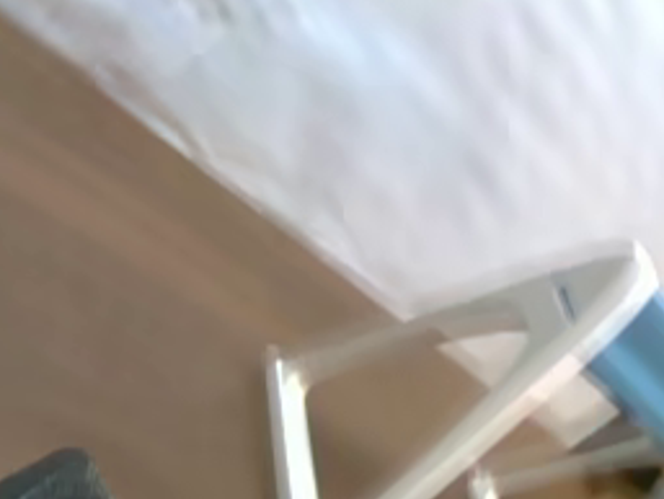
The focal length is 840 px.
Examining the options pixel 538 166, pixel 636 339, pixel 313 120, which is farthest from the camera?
pixel 538 166

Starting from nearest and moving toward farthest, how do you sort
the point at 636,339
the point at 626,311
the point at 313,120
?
the point at 626,311
the point at 636,339
the point at 313,120

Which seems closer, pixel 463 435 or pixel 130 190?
pixel 463 435

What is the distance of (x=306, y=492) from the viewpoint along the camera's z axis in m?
0.559

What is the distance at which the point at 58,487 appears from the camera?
0.326 ft

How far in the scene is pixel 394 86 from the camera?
69.2 cm

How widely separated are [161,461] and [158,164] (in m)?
0.246

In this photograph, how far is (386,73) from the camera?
2.232ft

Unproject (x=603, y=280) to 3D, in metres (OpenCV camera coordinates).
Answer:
(0.159, 0.019, 0.474)

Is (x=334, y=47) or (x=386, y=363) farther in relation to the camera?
(x=386, y=363)

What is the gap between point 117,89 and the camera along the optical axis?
0.646 metres

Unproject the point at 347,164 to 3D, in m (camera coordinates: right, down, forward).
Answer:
(0.016, -0.075, 0.741)

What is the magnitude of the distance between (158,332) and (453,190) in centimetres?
34.3

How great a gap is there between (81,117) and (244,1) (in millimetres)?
137

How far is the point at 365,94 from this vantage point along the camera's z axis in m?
0.691

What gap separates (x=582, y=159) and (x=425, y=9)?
0.821 ft

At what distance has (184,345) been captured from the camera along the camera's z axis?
1.848 feet

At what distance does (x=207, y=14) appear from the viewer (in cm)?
61.6

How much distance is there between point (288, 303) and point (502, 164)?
241 mm

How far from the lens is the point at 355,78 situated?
2.228ft

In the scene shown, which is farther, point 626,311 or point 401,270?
point 401,270

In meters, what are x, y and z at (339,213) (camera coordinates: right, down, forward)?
(0.010, -0.034, 0.780)

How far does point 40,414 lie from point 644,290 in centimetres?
32.8
